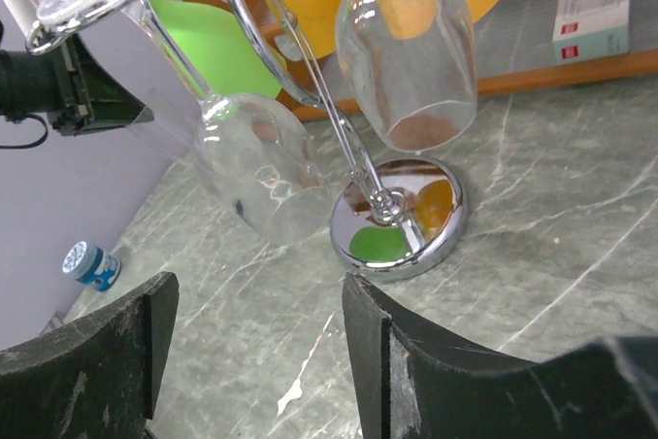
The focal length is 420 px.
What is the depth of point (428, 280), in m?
0.390
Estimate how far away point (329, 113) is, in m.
0.325
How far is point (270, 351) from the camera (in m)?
0.450
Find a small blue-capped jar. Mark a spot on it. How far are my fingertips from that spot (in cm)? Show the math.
Where the fingertips would meet: pixel (260, 284), depth ≈ 14.9 cm
Small blue-capped jar: pixel (89, 264), depth ≈ 67.8 cm
Ahead = object depth - fingertip depth = 67.8 - 14.9 = 52.9 cm
Right of the fingertips ≈ -29.6 cm
Down from the fingertips ≈ 3.5 cm
Total distance = sqrt(ahead^2 + right^2 + down^2) = sqrt(52.9^2 + (-29.6)^2 + 3.5^2) = 60.7 cm
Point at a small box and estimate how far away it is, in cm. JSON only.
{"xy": [590, 38], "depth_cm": 37.4}
